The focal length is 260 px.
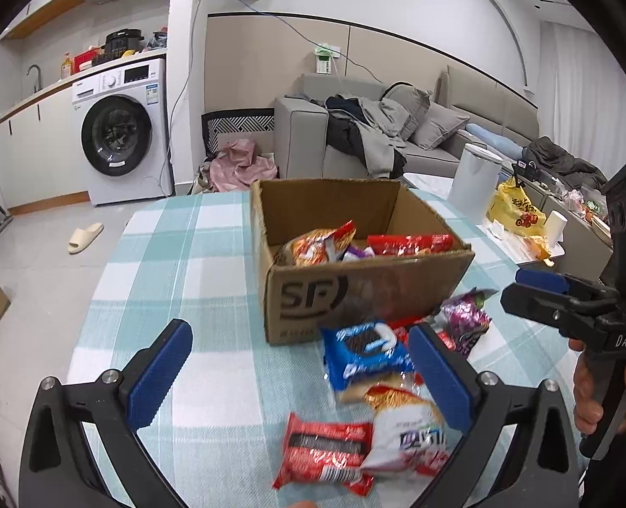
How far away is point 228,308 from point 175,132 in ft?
4.589

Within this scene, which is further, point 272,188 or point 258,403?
point 272,188

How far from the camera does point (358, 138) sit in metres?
1.262

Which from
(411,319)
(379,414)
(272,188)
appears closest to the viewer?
(379,414)

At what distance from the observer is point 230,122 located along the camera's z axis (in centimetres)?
176.7

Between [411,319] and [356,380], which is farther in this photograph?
[411,319]

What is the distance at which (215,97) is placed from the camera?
1.648 meters

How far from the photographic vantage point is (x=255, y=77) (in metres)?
1.633

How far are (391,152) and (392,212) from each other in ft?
3.718

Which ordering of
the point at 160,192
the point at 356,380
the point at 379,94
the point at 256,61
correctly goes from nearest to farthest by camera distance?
1. the point at 356,380
2. the point at 160,192
3. the point at 256,61
4. the point at 379,94

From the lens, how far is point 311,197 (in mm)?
328

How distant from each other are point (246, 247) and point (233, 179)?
131.9 cm

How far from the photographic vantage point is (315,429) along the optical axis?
0.542 ft

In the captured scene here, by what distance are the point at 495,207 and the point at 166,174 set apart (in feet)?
5.592

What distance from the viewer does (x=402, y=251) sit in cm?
25.7

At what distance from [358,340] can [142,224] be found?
41.8 cm

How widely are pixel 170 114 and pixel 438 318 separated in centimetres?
155.4

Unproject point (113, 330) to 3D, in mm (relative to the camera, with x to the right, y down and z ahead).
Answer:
(-231, 92, 226)

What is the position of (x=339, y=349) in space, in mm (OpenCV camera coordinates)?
(23, 82, 211)

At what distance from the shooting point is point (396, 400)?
0.174 meters

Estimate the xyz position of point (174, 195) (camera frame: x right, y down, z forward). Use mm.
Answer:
(-886, -377, 1456)

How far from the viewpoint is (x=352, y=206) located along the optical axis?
0.347m

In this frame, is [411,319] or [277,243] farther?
[277,243]
